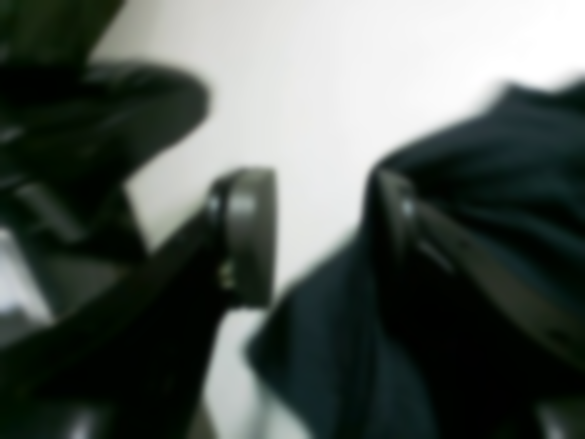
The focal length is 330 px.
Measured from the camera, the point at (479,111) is 0.146 meters away.
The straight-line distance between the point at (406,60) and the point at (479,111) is 0.051 meters.
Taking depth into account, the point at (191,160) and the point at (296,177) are 0.101 meters apart.
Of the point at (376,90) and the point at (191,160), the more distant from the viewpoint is the point at (191,160).
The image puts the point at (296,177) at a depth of 0.200 meters.
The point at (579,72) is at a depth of 0.127 meters.
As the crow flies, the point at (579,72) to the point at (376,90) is 0.091 meters.
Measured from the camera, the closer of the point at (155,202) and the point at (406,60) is the point at (406,60).
